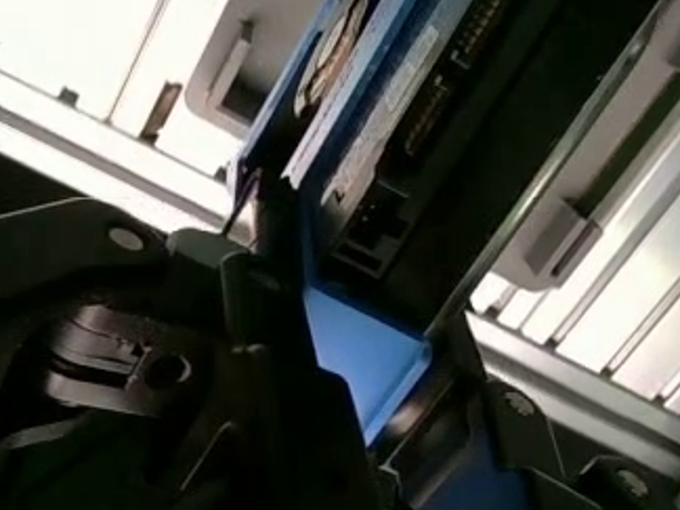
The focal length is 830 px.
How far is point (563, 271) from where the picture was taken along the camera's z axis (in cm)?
40.7

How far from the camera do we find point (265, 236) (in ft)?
0.434

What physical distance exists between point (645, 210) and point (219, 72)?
0.742 ft

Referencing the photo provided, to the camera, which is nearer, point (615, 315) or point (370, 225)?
point (370, 225)

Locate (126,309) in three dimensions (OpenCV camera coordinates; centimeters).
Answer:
(-2.7, 0.7, 10.2)

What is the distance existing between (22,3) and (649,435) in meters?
0.407

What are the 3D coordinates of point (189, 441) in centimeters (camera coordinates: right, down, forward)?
(-1.8, 2.3, 9.8)

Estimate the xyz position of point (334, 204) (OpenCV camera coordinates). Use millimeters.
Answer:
(-1, -8, 138)

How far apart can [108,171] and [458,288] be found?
299 millimetres

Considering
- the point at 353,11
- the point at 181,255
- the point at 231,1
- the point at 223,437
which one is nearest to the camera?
the point at 223,437

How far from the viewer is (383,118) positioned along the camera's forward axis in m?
0.134

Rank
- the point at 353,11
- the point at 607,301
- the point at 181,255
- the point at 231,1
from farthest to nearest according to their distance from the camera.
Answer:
the point at 607,301
the point at 231,1
the point at 353,11
the point at 181,255

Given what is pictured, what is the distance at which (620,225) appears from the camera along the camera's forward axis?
1.416 feet

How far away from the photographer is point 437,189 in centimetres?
13.0

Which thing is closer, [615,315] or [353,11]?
[353,11]

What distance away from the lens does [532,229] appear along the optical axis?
41.3 centimetres

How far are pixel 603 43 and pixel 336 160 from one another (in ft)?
0.150

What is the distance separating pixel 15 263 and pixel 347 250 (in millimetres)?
55

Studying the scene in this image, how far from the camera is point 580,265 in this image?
43.9cm

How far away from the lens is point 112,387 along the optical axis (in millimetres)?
104

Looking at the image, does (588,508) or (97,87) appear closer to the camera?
(588,508)

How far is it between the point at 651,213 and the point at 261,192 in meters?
0.327

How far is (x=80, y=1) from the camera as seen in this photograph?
0.366 meters
